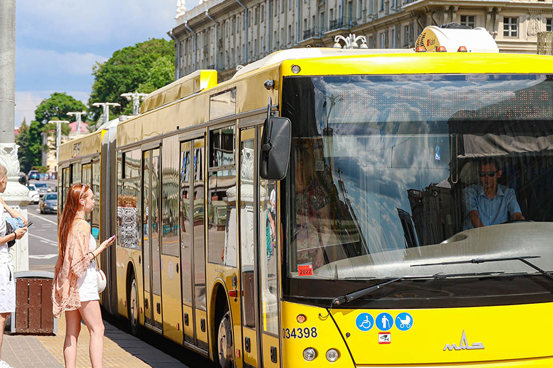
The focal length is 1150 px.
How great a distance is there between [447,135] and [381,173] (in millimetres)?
571

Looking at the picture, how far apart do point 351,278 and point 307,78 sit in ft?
4.86

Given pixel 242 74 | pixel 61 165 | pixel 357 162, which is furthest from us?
pixel 61 165

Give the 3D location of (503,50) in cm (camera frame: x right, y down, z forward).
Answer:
(1357, -801, 6880)

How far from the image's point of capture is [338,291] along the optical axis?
26.3 feet

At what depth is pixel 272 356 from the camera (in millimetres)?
8451

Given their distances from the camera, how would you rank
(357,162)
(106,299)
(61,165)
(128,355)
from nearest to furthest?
1. (357,162)
2. (128,355)
3. (106,299)
4. (61,165)

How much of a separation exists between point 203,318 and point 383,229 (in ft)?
10.1

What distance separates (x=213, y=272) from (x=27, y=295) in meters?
4.17

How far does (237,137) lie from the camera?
9.46 m

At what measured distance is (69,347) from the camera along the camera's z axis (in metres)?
9.12

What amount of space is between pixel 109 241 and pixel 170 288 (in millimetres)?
3151

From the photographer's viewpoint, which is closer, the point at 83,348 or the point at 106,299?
the point at 83,348

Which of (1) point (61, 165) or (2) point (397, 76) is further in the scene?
(1) point (61, 165)

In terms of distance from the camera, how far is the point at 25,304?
1361 cm

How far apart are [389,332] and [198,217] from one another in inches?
125

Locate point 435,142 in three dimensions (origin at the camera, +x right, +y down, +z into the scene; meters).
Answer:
(1.14, -0.30, 8.24)

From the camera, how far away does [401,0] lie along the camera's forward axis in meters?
72.6

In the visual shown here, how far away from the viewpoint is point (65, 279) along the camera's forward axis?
889cm

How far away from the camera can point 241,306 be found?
9277 mm

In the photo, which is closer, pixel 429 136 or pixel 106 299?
pixel 429 136

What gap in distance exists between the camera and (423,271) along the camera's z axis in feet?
26.5

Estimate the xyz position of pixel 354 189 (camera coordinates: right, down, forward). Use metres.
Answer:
(0.55, 0.04, 8.10)
